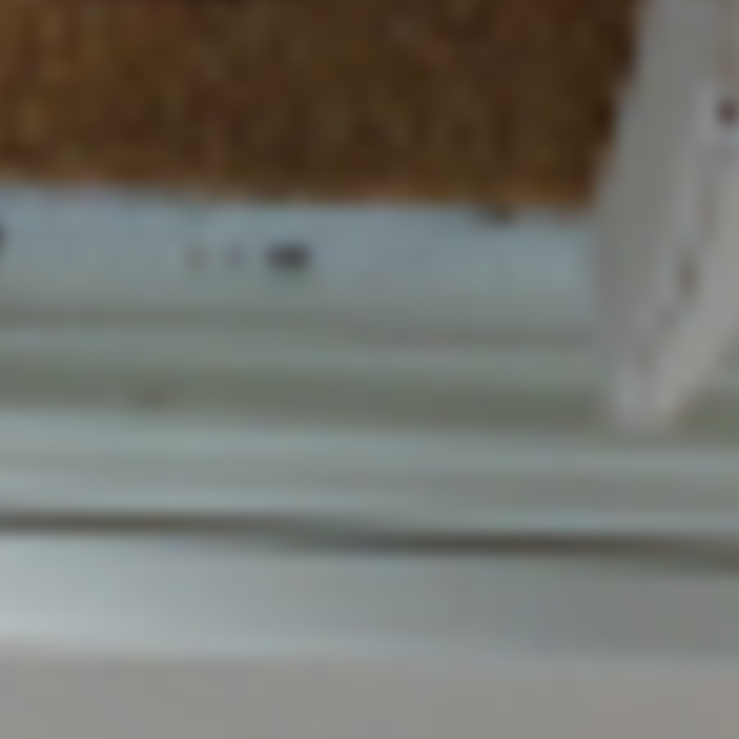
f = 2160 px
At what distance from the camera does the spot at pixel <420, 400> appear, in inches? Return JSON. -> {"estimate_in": 8.4}
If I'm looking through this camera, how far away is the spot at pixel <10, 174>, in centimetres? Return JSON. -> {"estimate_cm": 20.7}
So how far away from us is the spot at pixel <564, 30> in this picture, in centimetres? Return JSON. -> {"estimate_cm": 22.7}
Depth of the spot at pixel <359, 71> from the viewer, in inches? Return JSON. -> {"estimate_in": 8.7}
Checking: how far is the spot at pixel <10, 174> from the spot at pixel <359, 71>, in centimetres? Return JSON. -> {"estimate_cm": 3.8}
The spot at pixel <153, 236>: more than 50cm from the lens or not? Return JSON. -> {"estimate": false}
